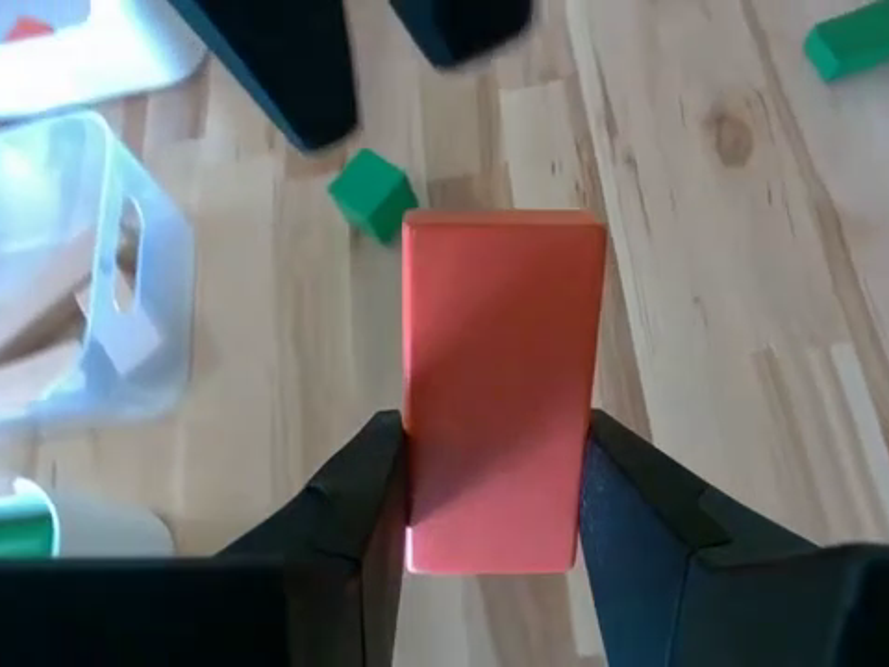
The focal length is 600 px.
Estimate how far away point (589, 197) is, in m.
0.30
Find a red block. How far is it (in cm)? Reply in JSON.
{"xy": [502, 269], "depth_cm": 8.9}
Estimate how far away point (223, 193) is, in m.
0.35
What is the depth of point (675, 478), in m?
0.08
